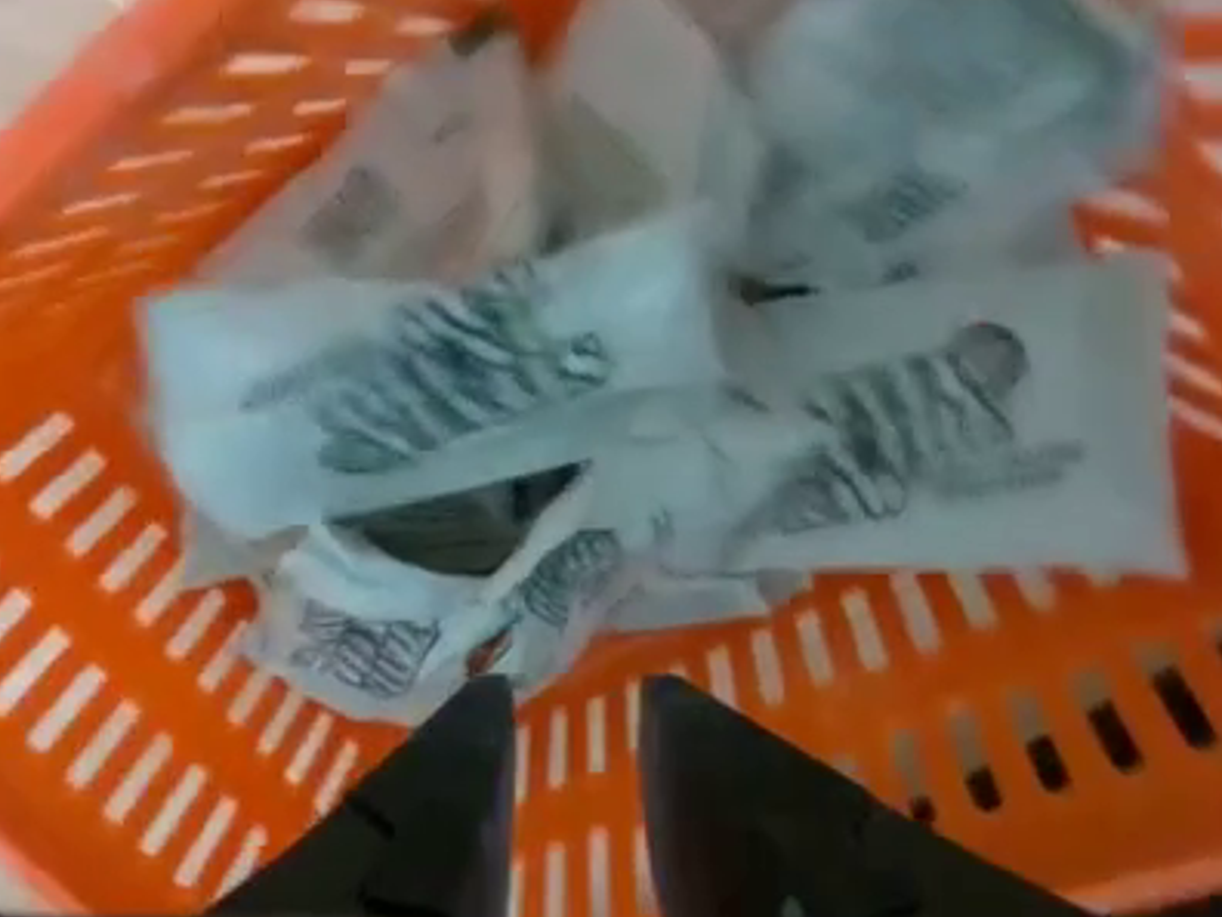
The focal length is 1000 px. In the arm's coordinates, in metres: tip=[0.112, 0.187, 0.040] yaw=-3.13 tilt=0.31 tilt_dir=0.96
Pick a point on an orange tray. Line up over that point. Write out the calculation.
Orange tray: pixel (1164, 739)
Spot straight below the gripper: (588, 604)
Offset right in the picture ~ 0.060 m
Offset up in the picture ~ 0.004 m
Picture right, in the arm's axes = (cos(yaw), sin(yaw)) = (cos(-3.13), sin(-3.13)) = (-1.000, -0.012)
Picture up, in the arm's axes = (-sin(yaw), cos(yaw)) = (0.012, -1.000)
Move = offset right * picture right + offset up * picture up = 0.060 * (-1.000, -0.012) + 0.004 * (0.012, -1.000) = (-0.060, -0.005) m
Target = tip + move = (0.112, 0.187) + (-0.060, -0.005) = (0.052, 0.182) m
Distance to move = sqrt((-0.060)**2 + (-0.005)**2) = 0.060 m
Lined up to begin with (within 0.02 m)? 0.060 >= 0.02, so no
